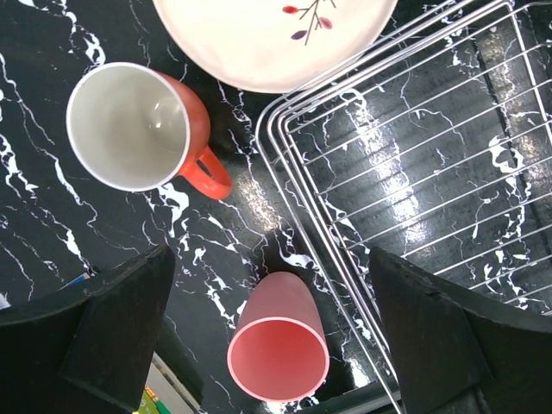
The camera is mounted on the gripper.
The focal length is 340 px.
### From where the camera stands, is the orange mug at 138,129 or the point at 33,321 closer?
the point at 33,321

### At what distance from the camera does the smaller pink mug at 278,345 appear? A rough figure will do.
Depth: 0.32 meters.

### Any idea how far the point at 122,56 is from the smaller pink mug at 278,345? A rough figure will do.
I'd say 0.30 meters.

